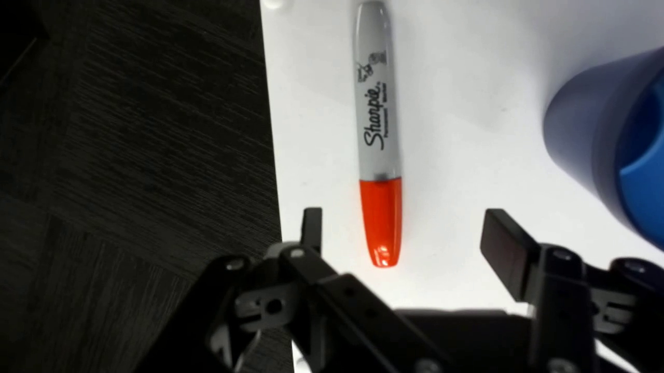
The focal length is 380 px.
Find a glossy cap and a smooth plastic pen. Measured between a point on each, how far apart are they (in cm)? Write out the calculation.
Glossy cap: at (382, 223), depth ≈ 21.2 cm
Smooth plastic pen: at (374, 124), depth ≈ 20.1 cm
Gap in the image plane ≈ 5.3 cm
Depth gap = 21.2 - 20.1 = 1.1 cm
Straight-line distance = √(gap in the image plane² + depth gap²) = √(5.3² + 1.1²) = 5.4 cm
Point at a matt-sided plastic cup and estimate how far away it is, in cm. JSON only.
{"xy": [579, 124], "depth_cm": 15.1}
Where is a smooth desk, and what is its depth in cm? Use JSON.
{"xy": [461, 176], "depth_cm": 20.7}
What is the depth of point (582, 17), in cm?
18.0
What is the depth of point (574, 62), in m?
0.185
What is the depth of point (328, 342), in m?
0.102
